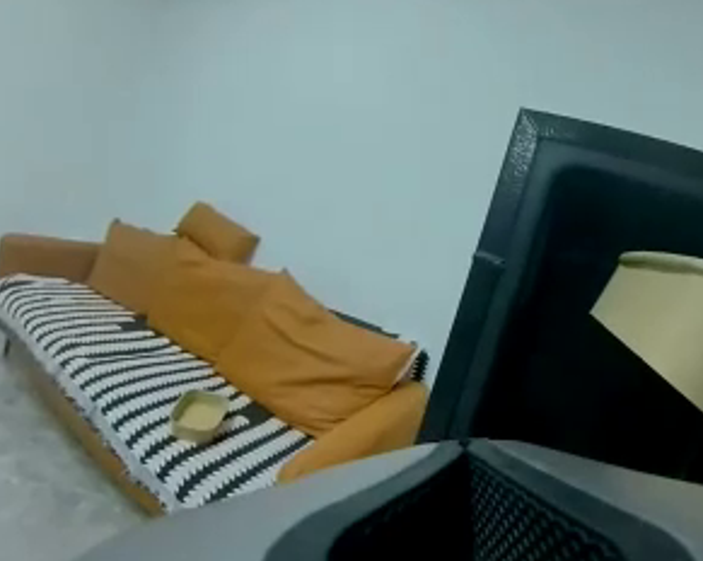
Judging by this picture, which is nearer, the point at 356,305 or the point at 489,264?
the point at 489,264

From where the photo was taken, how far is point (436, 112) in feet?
3.83

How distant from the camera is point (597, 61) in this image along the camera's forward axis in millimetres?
923

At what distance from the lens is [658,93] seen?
32.83 inches

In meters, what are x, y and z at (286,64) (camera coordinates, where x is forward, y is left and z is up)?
(1.460, 0.313, 0.911)

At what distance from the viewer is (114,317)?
1330 mm

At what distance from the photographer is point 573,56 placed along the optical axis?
0.96 m

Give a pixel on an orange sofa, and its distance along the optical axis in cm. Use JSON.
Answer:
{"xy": [208, 344], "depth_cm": 123.3}

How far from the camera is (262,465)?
31.31 inches

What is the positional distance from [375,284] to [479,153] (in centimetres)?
55.8

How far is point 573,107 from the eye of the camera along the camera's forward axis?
0.96 m

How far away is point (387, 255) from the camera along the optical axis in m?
1.22

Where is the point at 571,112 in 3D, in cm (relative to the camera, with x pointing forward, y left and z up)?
(96.8, -68.5, 55.8)

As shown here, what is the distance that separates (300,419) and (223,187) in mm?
1041

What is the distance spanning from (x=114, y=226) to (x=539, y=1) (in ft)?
6.58

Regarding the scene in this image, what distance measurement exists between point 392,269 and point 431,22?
3.122 ft

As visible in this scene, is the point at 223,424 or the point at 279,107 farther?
the point at 279,107
